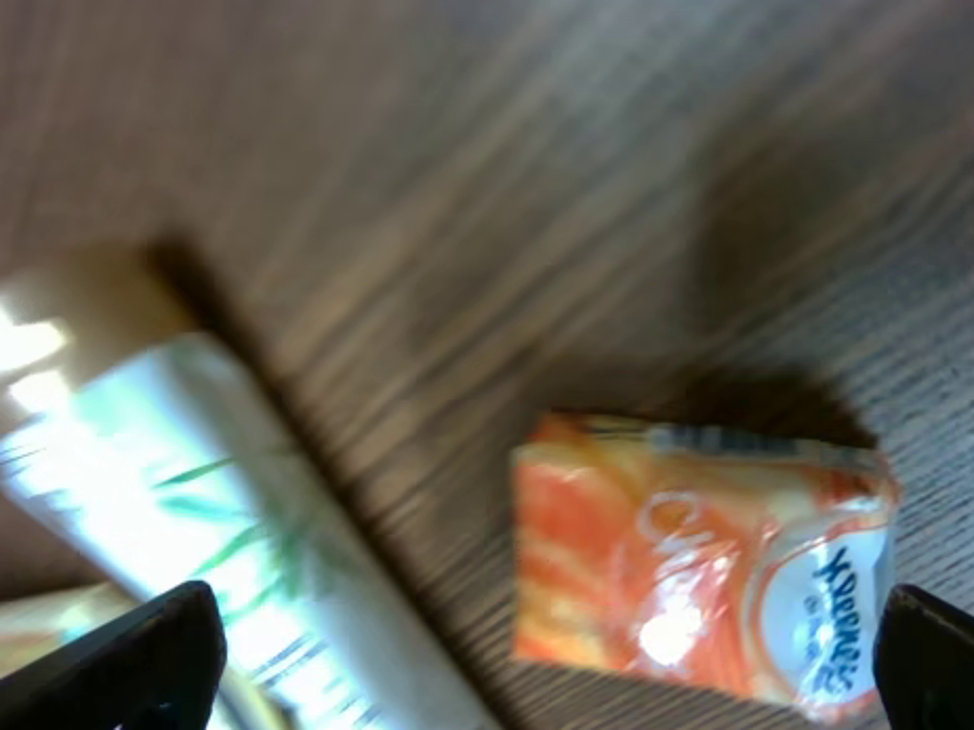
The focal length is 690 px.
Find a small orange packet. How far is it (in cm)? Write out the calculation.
Location: (699, 564)
Edge pixels: (679, 682), (715, 428)
Apparent span = √((715 − 679)² + (682 − 428)²) = 257 px
Actual span ≈ 5.2 cm
Distance = focal length × actual span / apparent span = 690 × 5.2 / 257 = 14.0 cm
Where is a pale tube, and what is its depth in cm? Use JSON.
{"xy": [236, 522], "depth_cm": 14.6}
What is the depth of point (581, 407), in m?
0.160
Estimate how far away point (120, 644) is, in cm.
7.4
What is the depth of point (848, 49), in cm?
12.5
